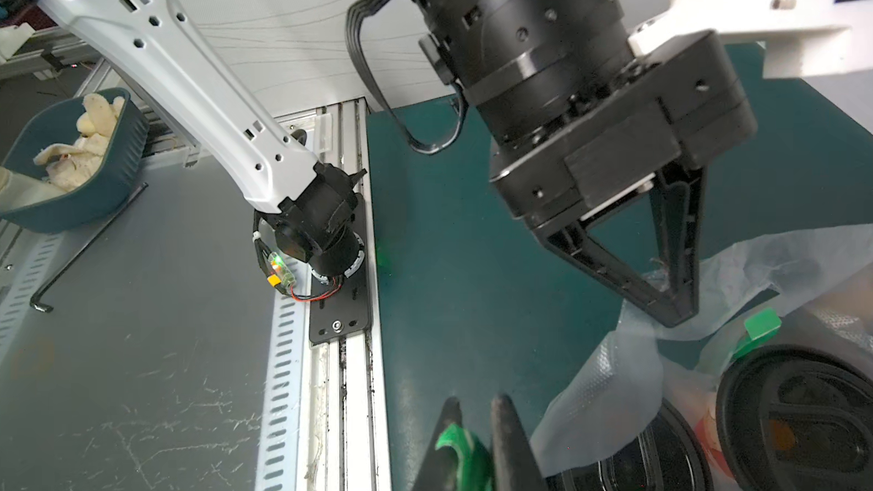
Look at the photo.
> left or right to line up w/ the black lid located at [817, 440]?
right
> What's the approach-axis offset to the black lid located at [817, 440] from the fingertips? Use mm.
about 62 mm
